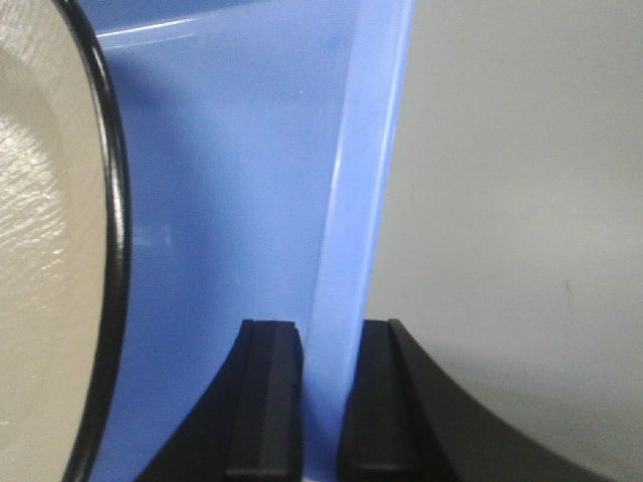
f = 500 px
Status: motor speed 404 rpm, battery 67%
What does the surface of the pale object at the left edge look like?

Shiny, with small bright glints

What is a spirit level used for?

It is used to check whether a surface is level or upright.

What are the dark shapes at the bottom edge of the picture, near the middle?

They look like the two black fingers of the gripper.

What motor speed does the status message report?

404 rpm

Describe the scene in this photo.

A blue container with a raised rim is seen up close, with a plain grey surface to its right. Part of a rounded, cream-coloured object with a dark edge shows on the left. Two dark gripper fingers reach in from the bottom, one on either side of the rim.

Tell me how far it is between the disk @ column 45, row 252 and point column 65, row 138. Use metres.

0.037 m

